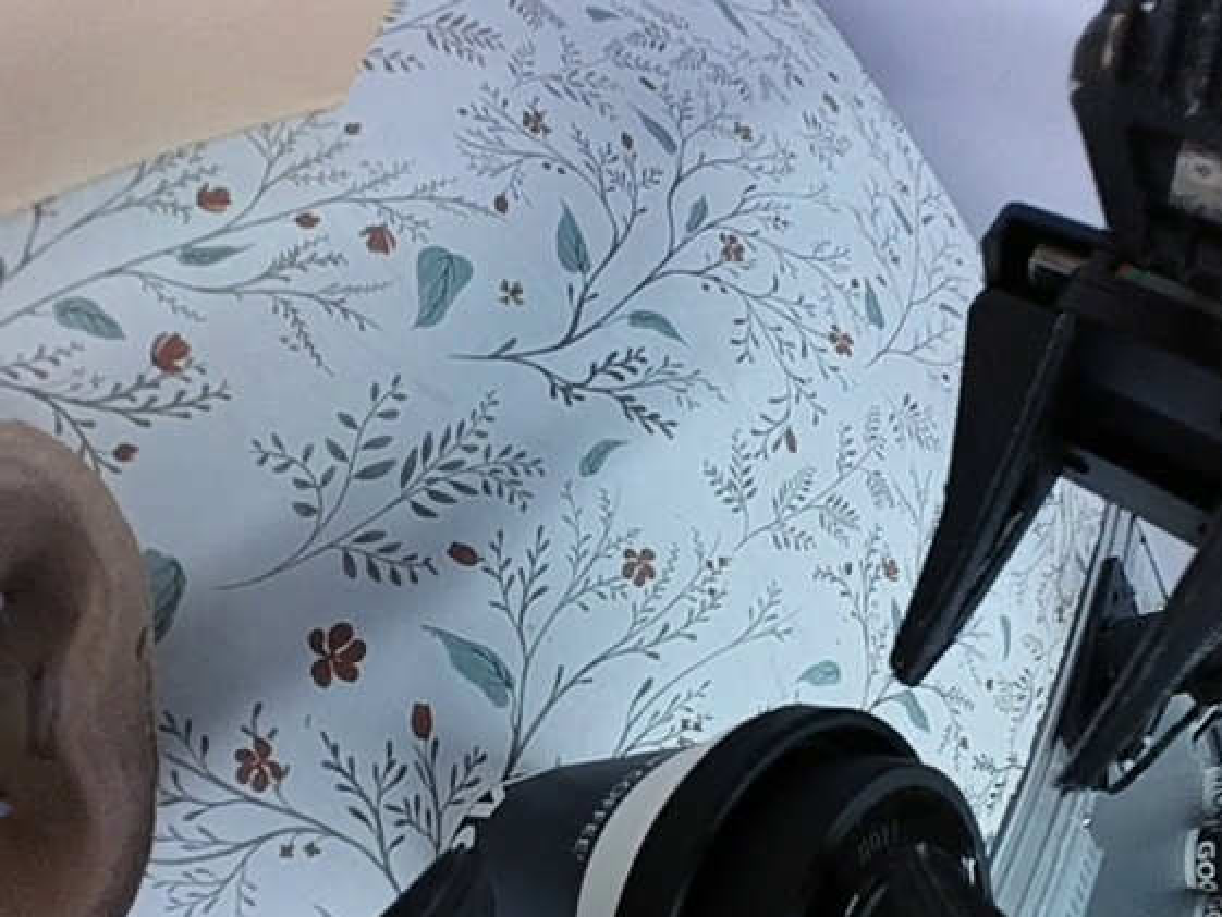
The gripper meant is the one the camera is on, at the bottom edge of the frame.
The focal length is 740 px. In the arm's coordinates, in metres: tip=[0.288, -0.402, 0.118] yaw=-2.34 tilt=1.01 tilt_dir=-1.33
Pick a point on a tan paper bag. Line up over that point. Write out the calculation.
Tan paper bag: pixel (114, 86)
Spot straight below the gripper: (691, 887)
Gap right in the picture ≈ -0.127 m
Gap up in the picture ≈ 0.163 m
Picture right, in the arm's axes = (cos(yaw), sin(yaw)) = (cos(-2.34), sin(-2.34)) = (-0.696, -0.718)
Picture up, in the arm's axes = (-sin(yaw), cos(yaw)) = (0.718, -0.696)
Move = gap right × picture right + gap up × picture up = -0.127 × (-0.696, -0.718) + 0.163 × (0.718, -0.696) = (0.205, -0.022) m
Target = tip + move = (0.288, -0.402) + (0.205, -0.022) = (0.493, -0.424) m
Length of the move = √(0.205² + (-0.022)²) = 0.206 m
Lined up before the move (within 0.02 m)? 0.206 ≥ 0.02, so no
